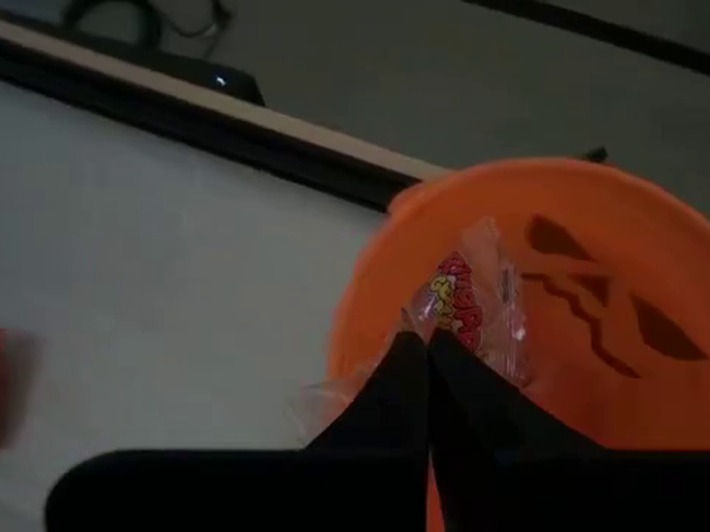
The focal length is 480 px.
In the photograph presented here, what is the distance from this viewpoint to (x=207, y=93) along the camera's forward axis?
0.31 m

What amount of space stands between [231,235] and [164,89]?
10.2 cm

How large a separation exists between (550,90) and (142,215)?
122.8cm

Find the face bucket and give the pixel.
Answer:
[614,325]

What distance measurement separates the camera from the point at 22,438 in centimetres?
26.2

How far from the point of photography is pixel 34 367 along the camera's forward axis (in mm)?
273

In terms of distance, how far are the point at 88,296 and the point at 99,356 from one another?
3.6 cm

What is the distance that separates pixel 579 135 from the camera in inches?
47.39

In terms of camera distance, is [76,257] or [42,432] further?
[76,257]

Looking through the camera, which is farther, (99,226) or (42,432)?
(99,226)

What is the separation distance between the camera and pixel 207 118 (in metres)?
0.29

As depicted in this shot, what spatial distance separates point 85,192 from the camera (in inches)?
11.86

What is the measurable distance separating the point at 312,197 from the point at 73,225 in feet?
0.47

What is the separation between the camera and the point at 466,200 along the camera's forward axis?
0.583 ft

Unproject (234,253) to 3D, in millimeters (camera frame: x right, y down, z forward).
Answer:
(-70, -7, 286)

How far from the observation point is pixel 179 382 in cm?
26.6

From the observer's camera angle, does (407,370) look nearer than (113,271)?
Yes

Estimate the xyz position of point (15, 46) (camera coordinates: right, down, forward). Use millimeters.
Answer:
(-213, -138, 312)

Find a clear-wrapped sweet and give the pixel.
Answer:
(474, 308)
